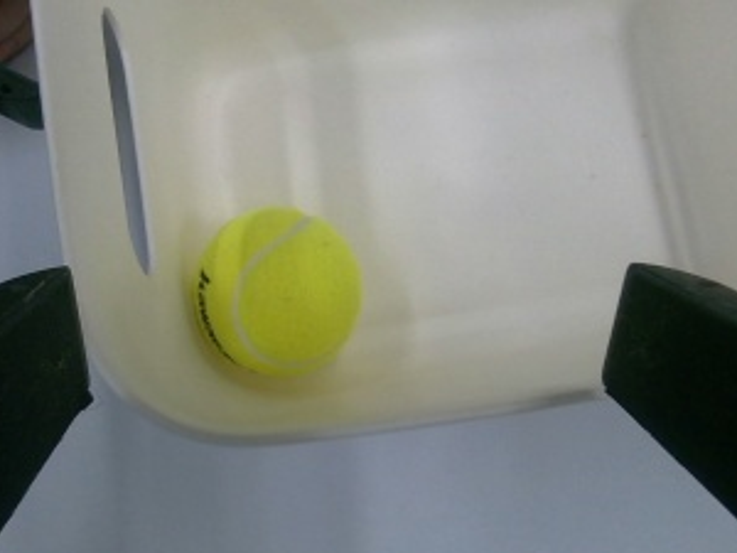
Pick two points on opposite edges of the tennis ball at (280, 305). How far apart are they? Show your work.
Physical span ≈ 6.6 cm
Opposite edges: (280, 207), (280, 377)
Span in pixels = 377 − 207 = 170 px
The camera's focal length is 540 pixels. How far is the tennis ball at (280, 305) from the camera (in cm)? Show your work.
Distance = focal length × physical span ÷ span in pixels = 540 × 6.6 ÷ 170 = 21.0 cm
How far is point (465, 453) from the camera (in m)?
0.247
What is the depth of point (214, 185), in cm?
26.3
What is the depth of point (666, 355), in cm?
8.0
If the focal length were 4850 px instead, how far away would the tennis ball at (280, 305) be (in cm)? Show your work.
Distance = focal length × physical span ÷ span in pixels = 4850 × 6.6 ÷ 170 = 188.3 cm
